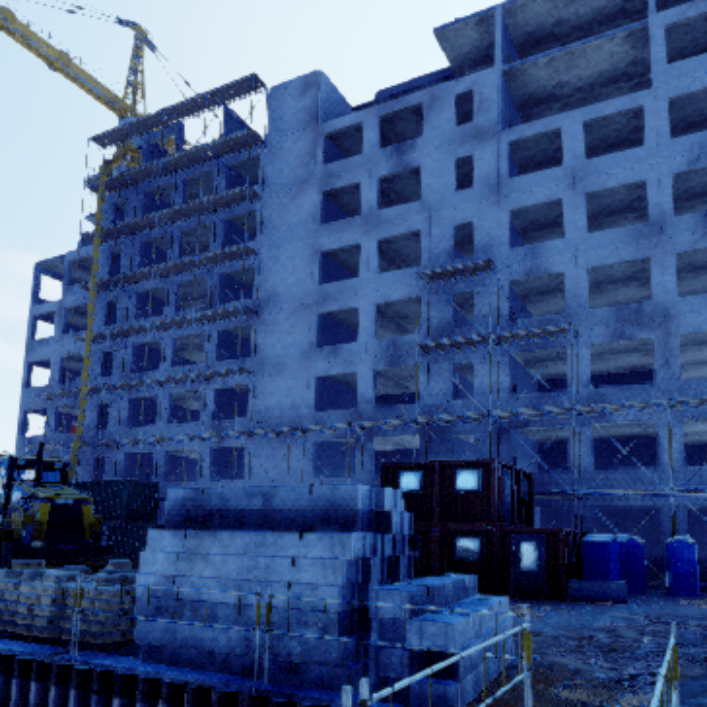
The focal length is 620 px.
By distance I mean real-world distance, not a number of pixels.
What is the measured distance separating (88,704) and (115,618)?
6.12ft

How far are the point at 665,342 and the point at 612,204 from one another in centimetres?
951

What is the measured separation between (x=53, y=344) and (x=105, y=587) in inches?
1764

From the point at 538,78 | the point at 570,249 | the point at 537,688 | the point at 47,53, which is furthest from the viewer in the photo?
the point at 47,53

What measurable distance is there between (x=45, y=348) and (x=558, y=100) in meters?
41.8

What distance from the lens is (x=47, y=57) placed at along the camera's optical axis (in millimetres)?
66986

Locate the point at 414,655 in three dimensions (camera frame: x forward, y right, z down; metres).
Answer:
(7.73, 0.81, 4.03)

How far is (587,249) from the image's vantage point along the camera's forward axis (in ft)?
105

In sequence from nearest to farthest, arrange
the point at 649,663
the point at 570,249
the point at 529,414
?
the point at 649,663, the point at 529,414, the point at 570,249

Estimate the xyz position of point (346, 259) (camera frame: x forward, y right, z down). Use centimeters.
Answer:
(4260, -37, -588)

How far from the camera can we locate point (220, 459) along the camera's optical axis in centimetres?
4212

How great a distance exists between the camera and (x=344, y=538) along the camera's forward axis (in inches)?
344

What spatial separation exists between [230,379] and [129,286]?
12.7 metres

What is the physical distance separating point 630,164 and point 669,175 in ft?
6.63

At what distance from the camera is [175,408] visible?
5023 centimetres

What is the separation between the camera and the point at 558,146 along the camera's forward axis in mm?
37013

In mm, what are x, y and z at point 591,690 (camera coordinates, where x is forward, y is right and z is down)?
(7703, 3239, 4585)

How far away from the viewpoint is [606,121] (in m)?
34.8

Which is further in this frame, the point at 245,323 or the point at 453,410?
the point at 245,323

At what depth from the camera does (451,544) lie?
2312 centimetres

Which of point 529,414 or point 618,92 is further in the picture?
point 618,92

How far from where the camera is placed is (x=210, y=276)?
44.8 metres

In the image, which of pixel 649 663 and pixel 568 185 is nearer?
pixel 649 663
